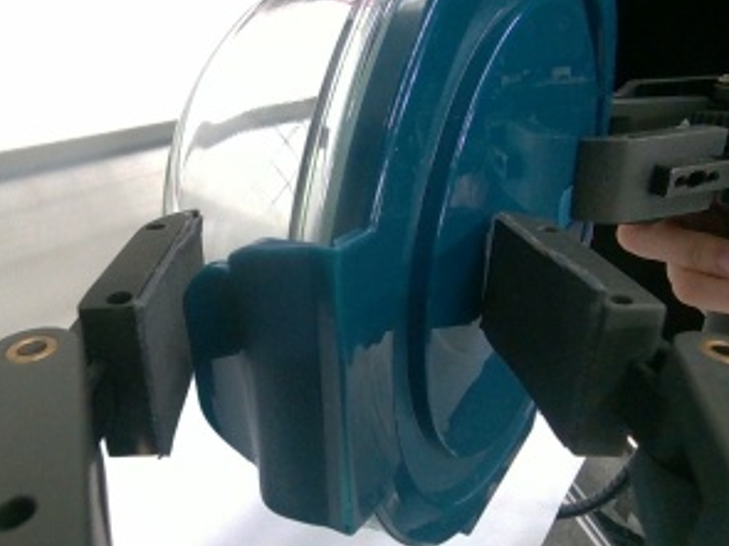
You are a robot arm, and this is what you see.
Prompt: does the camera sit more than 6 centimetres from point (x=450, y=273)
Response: Yes.

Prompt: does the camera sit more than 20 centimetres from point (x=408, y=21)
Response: No.

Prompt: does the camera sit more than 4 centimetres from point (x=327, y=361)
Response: Yes.

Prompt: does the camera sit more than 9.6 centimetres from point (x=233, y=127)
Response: Yes.

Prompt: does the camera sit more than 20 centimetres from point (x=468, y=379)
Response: No.

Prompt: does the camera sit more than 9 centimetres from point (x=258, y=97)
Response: Yes.

